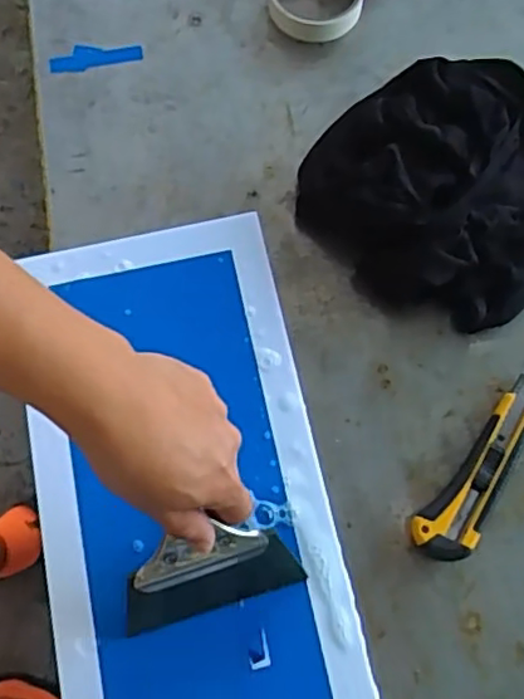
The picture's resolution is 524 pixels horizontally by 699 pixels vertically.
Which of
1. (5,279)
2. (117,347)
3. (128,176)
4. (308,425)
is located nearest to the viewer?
(5,279)

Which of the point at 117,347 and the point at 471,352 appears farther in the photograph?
the point at 471,352

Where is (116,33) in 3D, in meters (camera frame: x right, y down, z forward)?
(-0.131, -0.284, 0.648)

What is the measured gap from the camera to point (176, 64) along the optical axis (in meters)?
0.64

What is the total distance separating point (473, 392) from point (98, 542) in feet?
0.96

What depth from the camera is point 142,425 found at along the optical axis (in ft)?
1.25

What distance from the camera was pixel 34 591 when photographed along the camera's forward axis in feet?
4.03

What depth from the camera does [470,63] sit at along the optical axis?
0.62 m

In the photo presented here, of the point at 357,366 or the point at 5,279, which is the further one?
the point at 357,366

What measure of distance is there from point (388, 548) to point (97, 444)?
246 millimetres

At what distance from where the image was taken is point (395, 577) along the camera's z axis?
52.1cm

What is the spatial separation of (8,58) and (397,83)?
1.16 meters

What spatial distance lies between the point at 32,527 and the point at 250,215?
0.79m

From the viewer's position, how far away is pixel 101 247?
0.58 m

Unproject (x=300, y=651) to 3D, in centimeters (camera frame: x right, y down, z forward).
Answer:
(2.6, 20.0, 50.2)

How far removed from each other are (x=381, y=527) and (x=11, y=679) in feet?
2.81

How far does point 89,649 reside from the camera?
50.9 centimetres

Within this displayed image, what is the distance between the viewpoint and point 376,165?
55.8cm

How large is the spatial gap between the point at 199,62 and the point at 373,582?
0.45 m

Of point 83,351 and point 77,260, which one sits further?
point 77,260

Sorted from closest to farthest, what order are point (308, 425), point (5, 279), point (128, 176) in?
point (5, 279)
point (308, 425)
point (128, 176)

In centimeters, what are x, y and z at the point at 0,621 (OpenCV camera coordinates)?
(-41.7, 43.3, 121.8)

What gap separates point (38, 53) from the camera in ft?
2.12
